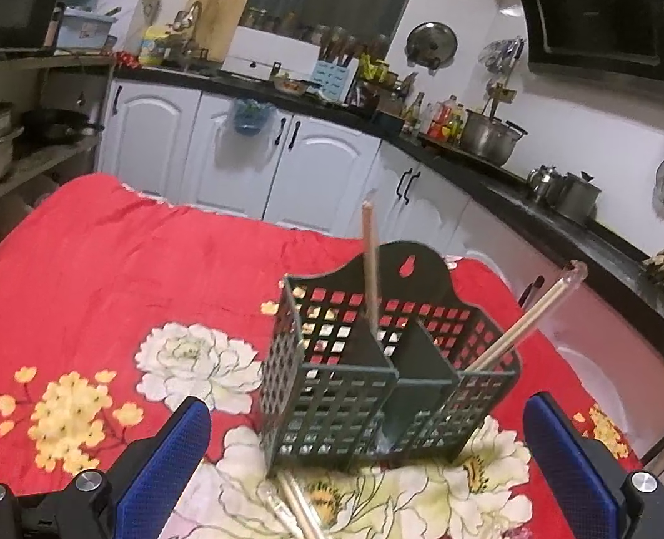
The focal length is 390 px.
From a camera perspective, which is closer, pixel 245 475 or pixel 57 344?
pixel 245 475

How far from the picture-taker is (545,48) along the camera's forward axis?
1297 mm

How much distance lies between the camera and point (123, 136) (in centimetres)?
146.1

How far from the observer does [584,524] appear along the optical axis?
5.7 cm

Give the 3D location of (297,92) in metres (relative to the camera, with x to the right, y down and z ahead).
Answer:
(-0.186, -0.907, 1.816)

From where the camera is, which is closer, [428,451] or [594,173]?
[428,451]

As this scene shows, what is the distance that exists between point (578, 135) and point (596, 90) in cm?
22.0

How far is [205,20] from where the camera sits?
1.692m

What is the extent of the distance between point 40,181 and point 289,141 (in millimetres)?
1046

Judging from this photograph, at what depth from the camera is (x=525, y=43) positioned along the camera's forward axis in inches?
62.17

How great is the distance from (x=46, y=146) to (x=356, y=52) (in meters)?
1.658

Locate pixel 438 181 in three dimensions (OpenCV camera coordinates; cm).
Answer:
(32.4, -27.4, 113.5)

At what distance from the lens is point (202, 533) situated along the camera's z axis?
0.602ft

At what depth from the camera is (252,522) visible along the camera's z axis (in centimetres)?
20.3

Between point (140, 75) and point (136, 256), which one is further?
point (140, 75)

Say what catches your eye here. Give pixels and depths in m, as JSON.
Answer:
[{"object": "dark green perforated utensil holder", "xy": [387, 375], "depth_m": 0.225}]

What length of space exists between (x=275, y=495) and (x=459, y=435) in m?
0.160

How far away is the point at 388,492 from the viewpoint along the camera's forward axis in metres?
0.245
